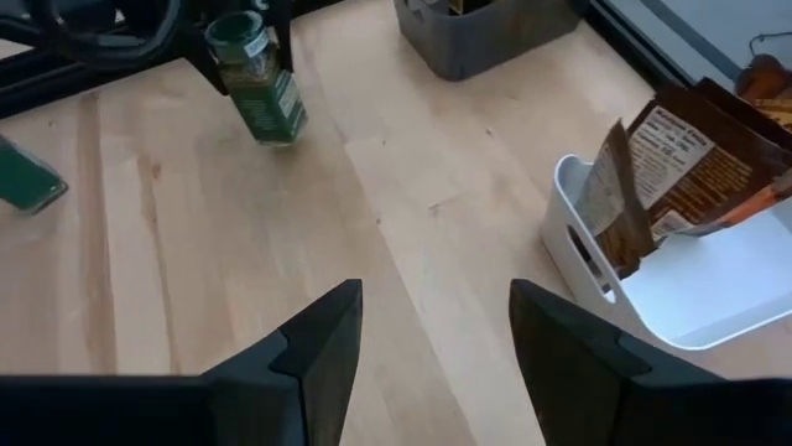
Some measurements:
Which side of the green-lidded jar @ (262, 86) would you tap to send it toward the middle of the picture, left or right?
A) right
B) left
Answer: B
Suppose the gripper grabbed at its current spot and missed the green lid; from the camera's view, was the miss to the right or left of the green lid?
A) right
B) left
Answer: A
